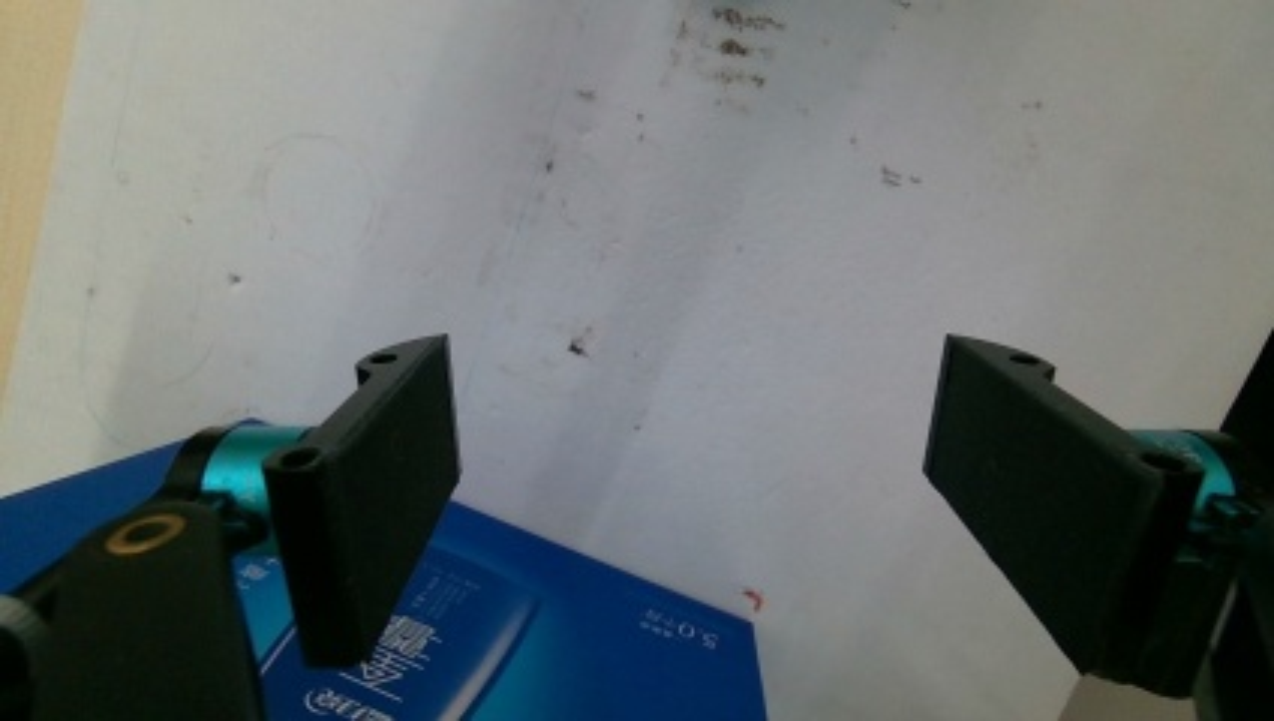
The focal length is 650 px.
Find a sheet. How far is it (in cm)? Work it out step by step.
Position in the image: (722, 226)
Endpoints: (16, 360), (1251, 360)
Span in pixels = 1251 - 16 = 1235 px
Actual span ≈ 54.0 cm
Distance = focal length · actual span / span in pixels = 650 · 54.0 / 1235 = 28.4 cm
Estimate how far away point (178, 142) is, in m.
0.280
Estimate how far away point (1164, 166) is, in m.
0.252
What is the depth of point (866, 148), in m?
0.259
